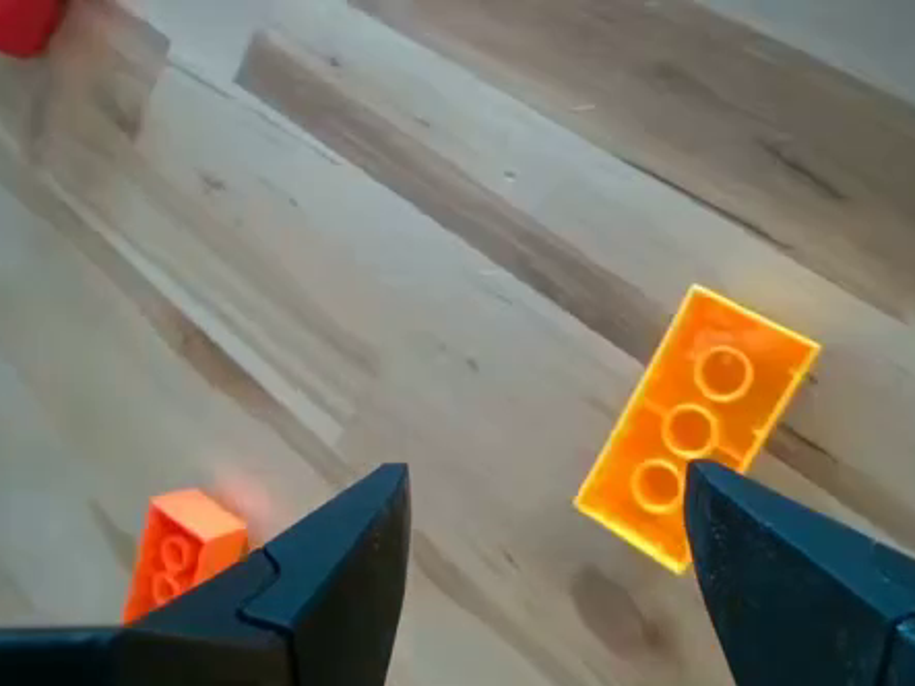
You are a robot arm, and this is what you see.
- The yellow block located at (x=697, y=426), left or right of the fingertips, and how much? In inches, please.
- 1.5 inches to the right, roughly.
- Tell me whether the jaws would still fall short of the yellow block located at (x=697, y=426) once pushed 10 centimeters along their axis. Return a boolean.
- False
